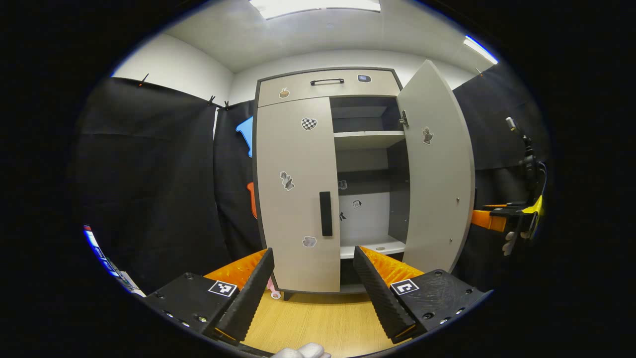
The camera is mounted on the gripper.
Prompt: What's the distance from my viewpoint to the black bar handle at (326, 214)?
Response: 41.6cm

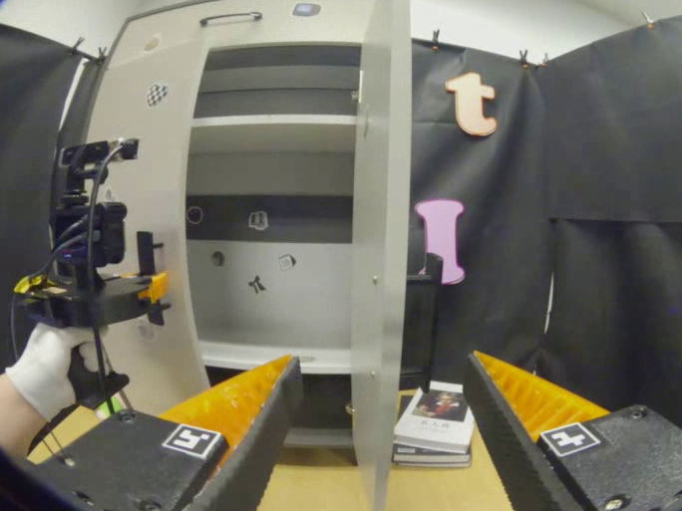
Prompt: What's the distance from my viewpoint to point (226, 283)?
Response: 78.4cm

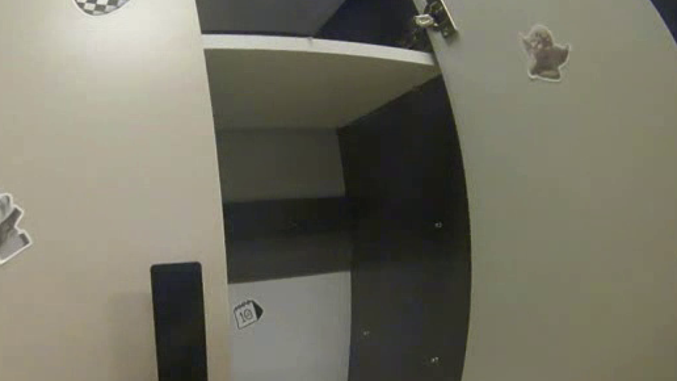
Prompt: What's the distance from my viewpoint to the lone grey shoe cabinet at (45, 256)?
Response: 20.2cm

